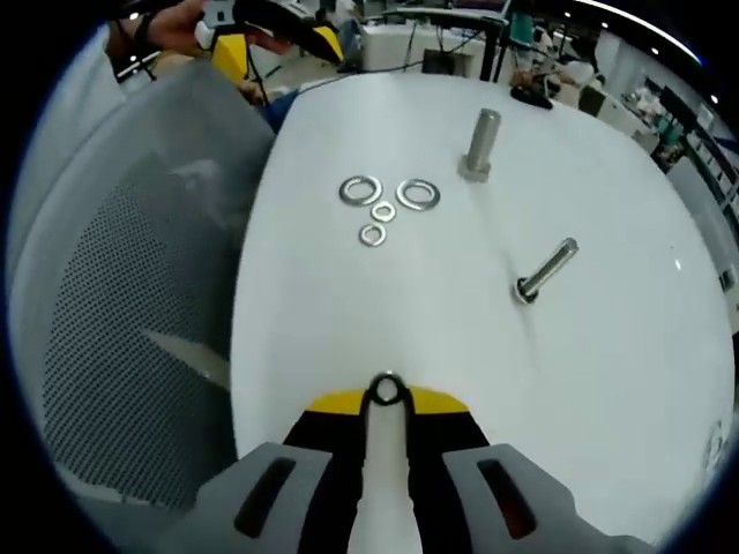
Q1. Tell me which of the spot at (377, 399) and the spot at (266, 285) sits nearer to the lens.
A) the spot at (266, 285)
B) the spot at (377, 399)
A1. B

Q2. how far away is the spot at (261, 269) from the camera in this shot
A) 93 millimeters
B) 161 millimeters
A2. B

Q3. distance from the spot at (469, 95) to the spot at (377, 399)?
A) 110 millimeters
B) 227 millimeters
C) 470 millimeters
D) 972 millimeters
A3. C

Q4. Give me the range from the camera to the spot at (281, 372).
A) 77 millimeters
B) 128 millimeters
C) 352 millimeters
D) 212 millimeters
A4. B

